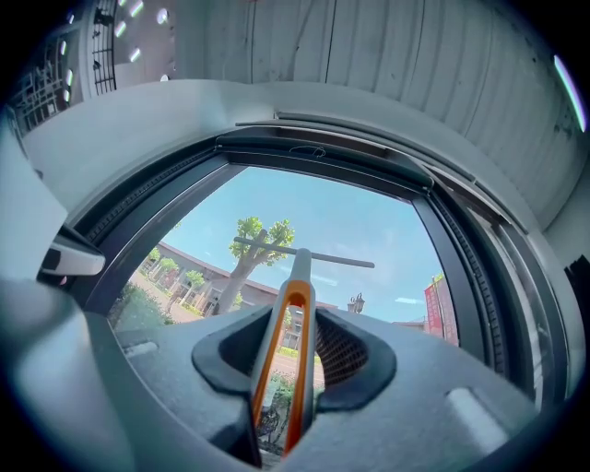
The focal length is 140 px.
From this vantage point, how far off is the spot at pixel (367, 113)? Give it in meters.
0.781 m from the camera.
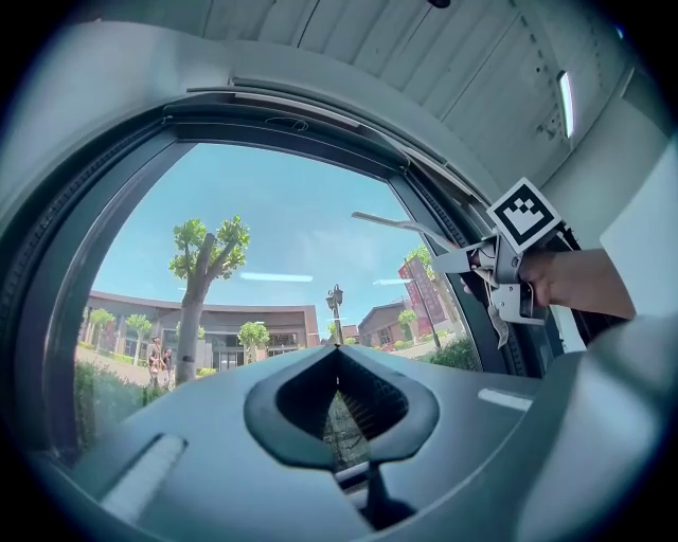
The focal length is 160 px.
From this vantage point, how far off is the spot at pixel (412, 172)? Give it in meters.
0.515 m from the camera.
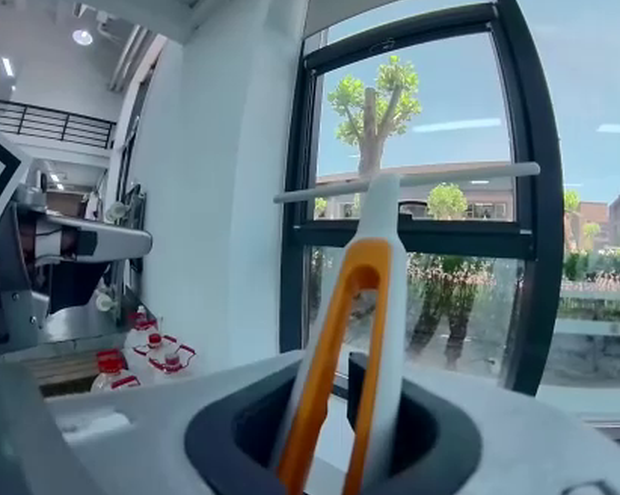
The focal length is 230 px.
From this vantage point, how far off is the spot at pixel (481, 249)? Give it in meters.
0.541 m from the camera.
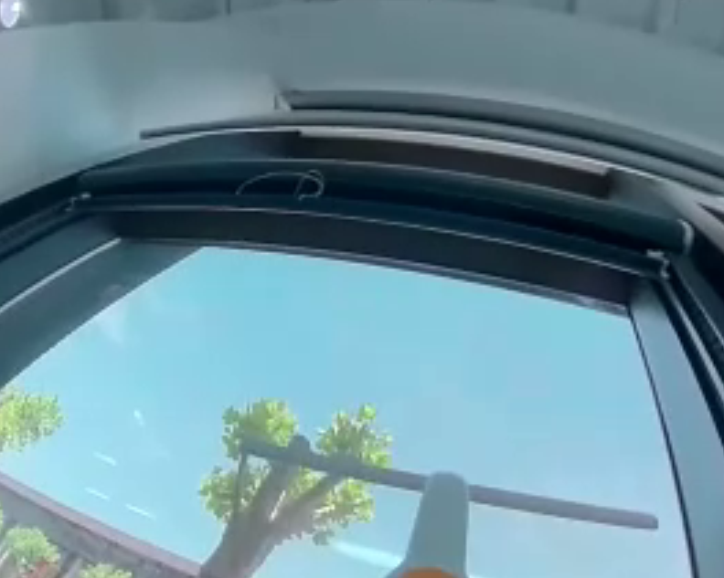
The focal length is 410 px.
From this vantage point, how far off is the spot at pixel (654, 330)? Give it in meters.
0.342 m from the camera.
